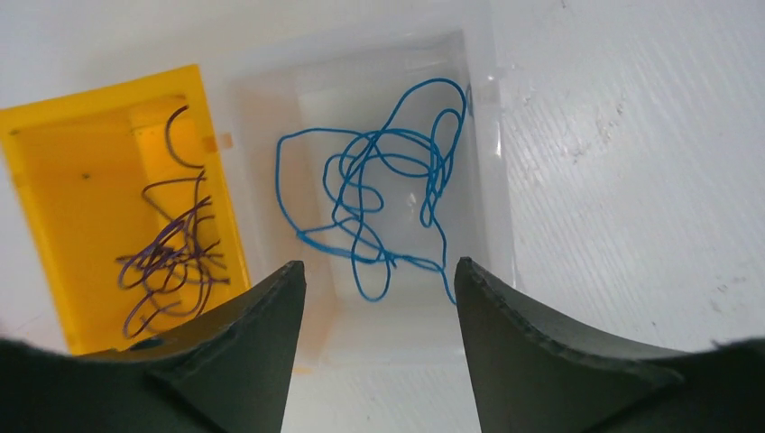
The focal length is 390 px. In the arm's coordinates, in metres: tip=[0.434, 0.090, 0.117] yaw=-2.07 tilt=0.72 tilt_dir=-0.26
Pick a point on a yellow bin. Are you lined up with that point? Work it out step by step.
Yellow bin: pixel (54, 181)
Going straight down, the gripper lands at: (408, 215)
Gap right in the picture ≈ -0.183 m
Gap up in the picture ≈ 0.023 m
Picture right, in the arm's axes = (cos(yaw), sin(yaw)) = (cos(-2.07), sin(-2.07)) = (-0.479, -0.878)
Picture up, in the arm's axes = (-sin(yaw), cos(yaw)) = (0.878, -0.479)
Move = gap right × picture right + gap up × picture up = -0.183 × (-0.479, -0.878) + 0.023 × (0.878, -0.479) = (0.108, 0.150) m
New position = tip + move = (0.434, 0.090) + (0.108, 0.150) = (0.542, 0.240) m
Length of the move = √(0.108² + 0.150²) = 0.185 m
Lined up (within 0.02 m)? 0.185 ≥ 0.02, so no
